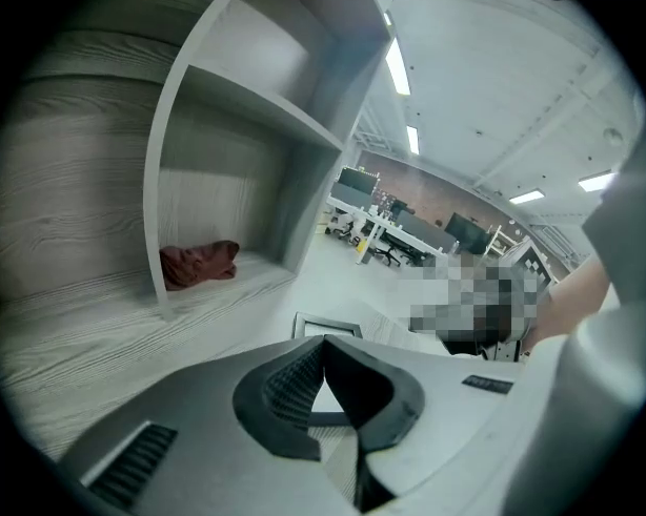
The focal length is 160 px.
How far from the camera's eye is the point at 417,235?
1.923 metres

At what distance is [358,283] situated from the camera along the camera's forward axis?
6.245ft

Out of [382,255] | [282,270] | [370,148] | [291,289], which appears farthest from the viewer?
[370,148]

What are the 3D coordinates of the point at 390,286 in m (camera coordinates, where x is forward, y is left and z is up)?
(2.145, -0.968, -0.411)

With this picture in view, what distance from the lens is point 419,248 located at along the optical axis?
189.1 cm

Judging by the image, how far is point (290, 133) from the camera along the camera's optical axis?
0.780 ft

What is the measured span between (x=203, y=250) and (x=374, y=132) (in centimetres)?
508.5

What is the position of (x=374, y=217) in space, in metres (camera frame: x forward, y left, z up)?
(2.180, -0.738, 0.592)

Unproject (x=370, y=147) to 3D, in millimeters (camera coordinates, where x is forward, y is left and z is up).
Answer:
(4444, -1581, 3643)

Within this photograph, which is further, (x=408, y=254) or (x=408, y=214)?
(x=408, y=254)

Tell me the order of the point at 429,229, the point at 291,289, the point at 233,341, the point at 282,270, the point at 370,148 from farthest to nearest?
the point at 370,148, the point at 429,229, the point at 282,270, the point at 291,289, the point at 233,341

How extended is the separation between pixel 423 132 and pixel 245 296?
4351mm

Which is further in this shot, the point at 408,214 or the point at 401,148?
the point at 401,148

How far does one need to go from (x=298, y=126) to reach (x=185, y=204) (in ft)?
0.708

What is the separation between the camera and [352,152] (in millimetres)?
4555

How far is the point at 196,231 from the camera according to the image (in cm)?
24.3

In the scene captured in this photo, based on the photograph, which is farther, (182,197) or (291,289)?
(291,289)

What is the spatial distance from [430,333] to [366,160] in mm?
5644

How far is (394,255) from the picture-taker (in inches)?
136.86

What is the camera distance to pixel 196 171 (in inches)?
7.53

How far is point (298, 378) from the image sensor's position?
71mm

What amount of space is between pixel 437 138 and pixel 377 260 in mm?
3065

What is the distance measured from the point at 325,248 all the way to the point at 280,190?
215.6cm
